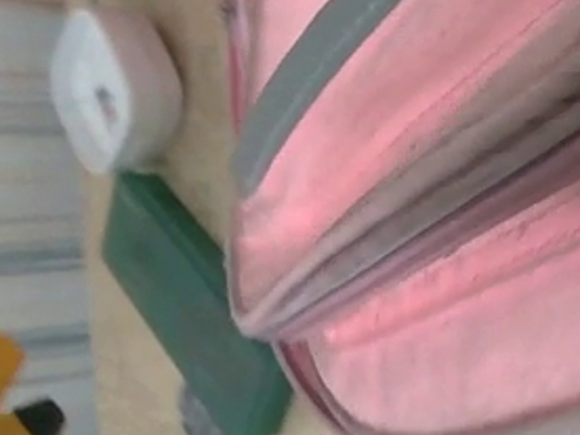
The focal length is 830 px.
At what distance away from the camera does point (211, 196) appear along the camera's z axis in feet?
1.666

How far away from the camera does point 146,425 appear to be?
1.991 feet

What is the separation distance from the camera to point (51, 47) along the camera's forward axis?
726 mm

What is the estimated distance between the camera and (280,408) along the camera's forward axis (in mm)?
446

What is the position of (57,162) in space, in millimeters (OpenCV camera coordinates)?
(-196, -45, 728)

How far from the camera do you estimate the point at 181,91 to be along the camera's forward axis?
0.525 meters

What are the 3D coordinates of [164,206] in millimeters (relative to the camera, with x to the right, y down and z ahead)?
(-78, -6, 532)

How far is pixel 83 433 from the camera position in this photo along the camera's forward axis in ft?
2.418

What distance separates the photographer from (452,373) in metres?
0.211

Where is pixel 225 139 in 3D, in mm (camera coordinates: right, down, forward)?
(-36, -44, 490)

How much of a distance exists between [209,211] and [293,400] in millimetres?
132

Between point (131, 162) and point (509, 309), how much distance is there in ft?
1.261

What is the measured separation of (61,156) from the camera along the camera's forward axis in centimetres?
73.1

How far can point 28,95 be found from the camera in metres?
0.716

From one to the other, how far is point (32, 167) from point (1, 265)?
0.086 m
